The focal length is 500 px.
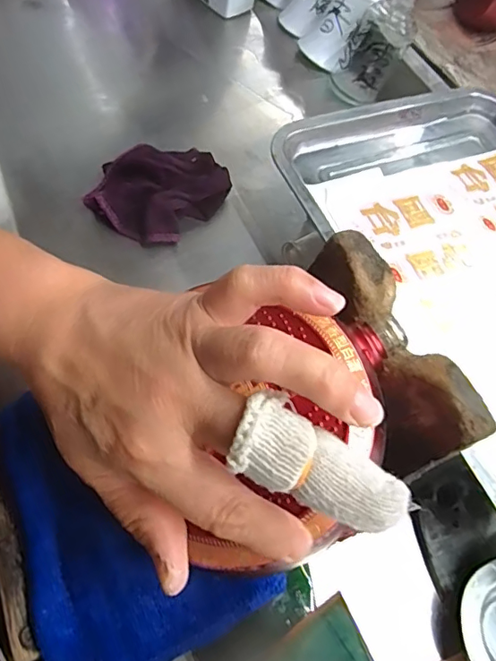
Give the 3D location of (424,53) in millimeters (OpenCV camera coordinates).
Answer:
(192, -304, 536)

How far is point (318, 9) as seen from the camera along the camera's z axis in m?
0.56

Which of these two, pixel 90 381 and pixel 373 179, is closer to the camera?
pixel 90 381

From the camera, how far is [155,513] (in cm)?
20.0

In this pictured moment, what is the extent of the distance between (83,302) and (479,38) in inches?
24.32

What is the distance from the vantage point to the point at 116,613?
250mm

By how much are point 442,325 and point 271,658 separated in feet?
0.79

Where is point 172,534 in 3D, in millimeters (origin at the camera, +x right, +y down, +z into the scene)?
(-29, 76, 198)

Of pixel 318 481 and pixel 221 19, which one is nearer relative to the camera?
pixel 318 481

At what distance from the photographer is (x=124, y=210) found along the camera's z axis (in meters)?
0.42

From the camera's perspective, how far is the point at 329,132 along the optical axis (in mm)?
420

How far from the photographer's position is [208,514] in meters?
0.19

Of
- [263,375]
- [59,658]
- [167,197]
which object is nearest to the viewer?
[263,375]

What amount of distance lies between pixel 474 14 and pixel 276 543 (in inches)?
24.29

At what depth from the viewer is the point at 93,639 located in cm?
24.5

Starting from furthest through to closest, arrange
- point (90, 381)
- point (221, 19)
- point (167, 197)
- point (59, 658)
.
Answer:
point (221, 19)
point (167, 197)
point (59, 658)
point (90, 381)

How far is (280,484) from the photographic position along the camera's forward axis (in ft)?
0.56

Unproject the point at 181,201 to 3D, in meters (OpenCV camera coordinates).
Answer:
(-0.057, -0.109, 0.411)

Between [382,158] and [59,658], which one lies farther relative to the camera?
[382,158]

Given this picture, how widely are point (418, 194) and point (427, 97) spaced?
0.11m

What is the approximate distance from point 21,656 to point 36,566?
0.129ft

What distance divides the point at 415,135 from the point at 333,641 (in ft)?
1.32

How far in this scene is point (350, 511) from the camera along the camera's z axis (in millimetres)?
175
